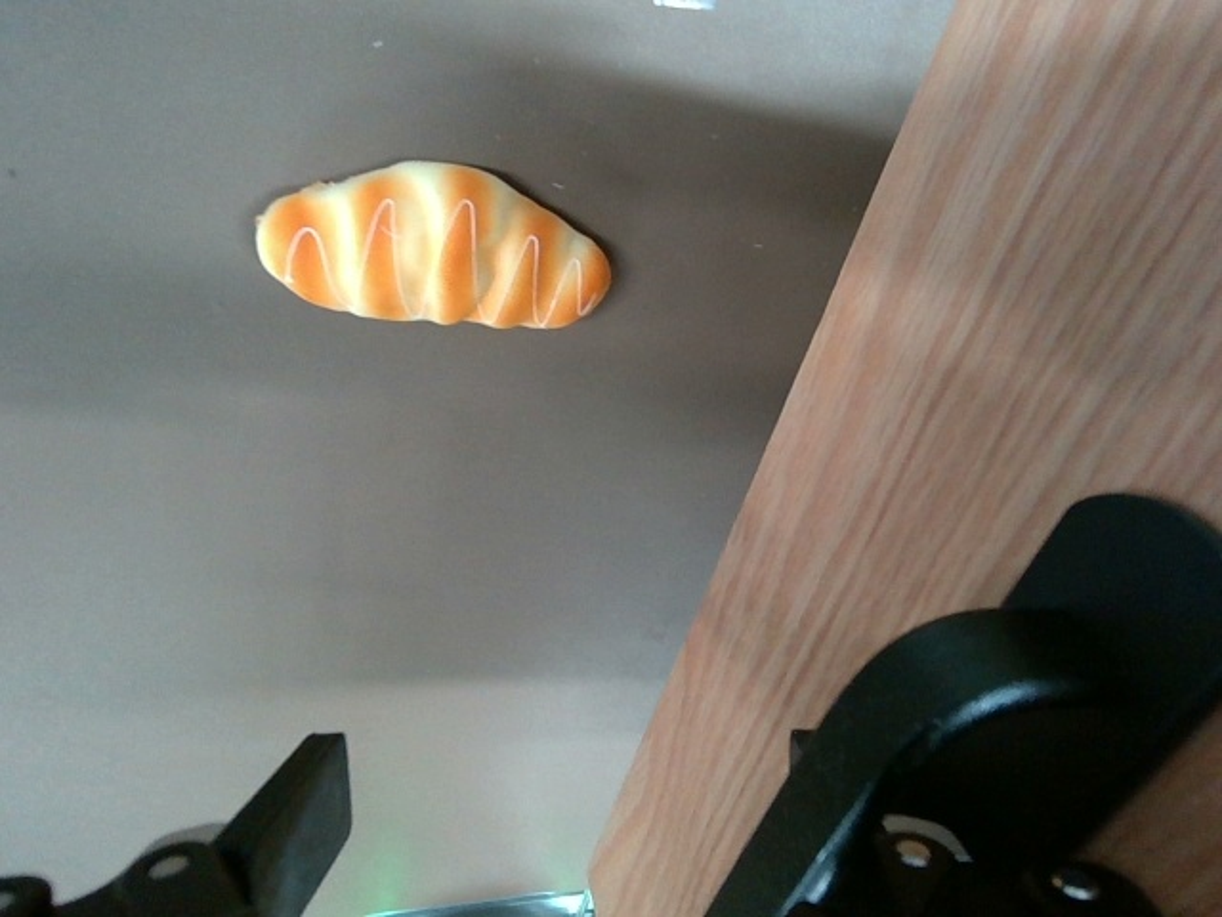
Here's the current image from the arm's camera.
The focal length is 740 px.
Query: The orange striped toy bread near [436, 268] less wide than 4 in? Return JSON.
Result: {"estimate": true}
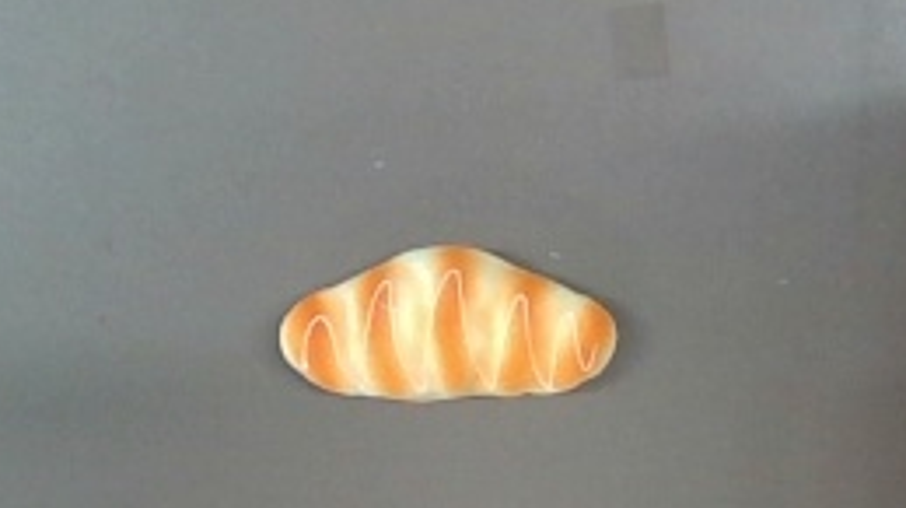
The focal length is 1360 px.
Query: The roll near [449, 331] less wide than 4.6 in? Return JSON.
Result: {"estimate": true}
